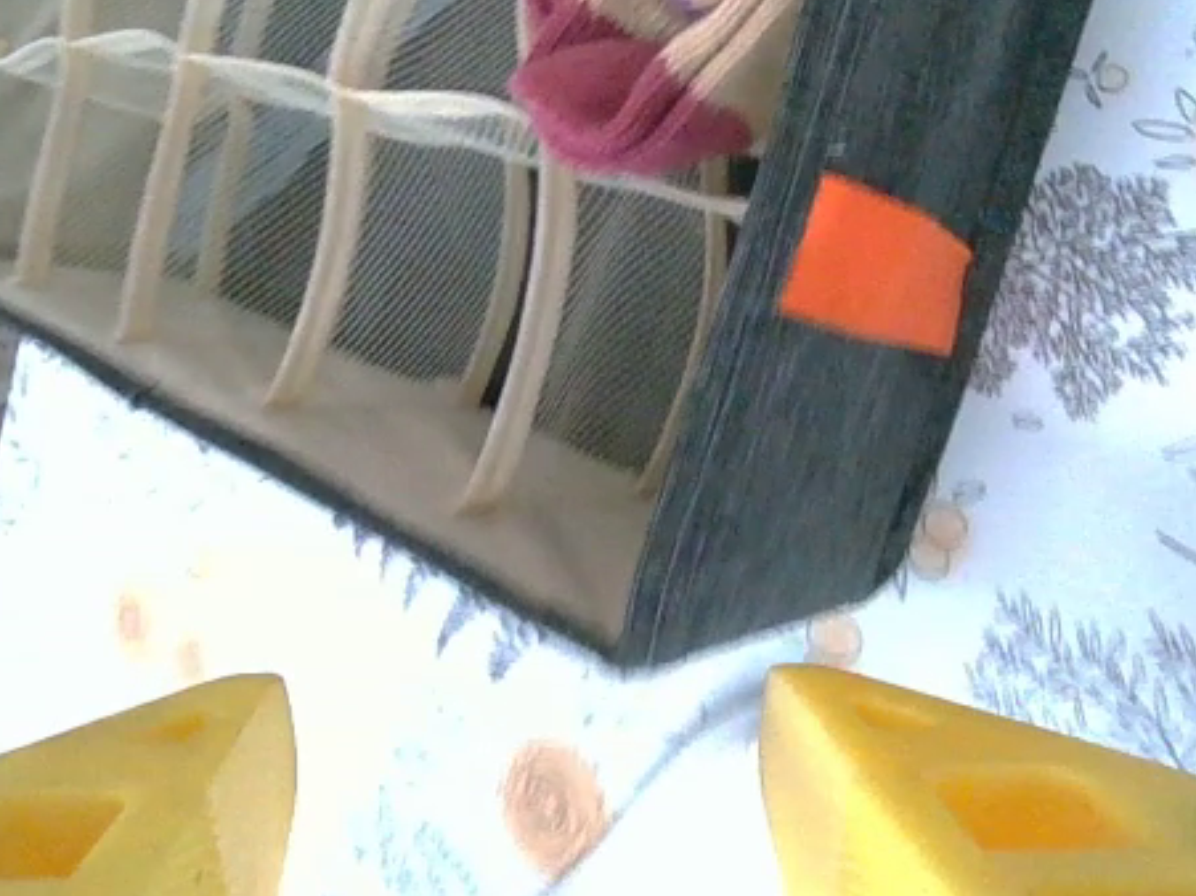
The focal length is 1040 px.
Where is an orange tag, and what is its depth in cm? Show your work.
Location: (881, 269)
Endpoints: (861, 338), (905, 204)
Apparent size = sqrt((905 - 861)^2 + (338 - 204)^2) = 141 px
Physical size: about 2.2 cm
Distance from the camera = focal length * physical size / apparent size = 1040 * 2.2 / 141 = 16.2 cm
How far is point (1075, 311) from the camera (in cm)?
21.1
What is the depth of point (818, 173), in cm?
14.6
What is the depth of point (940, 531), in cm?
22.5
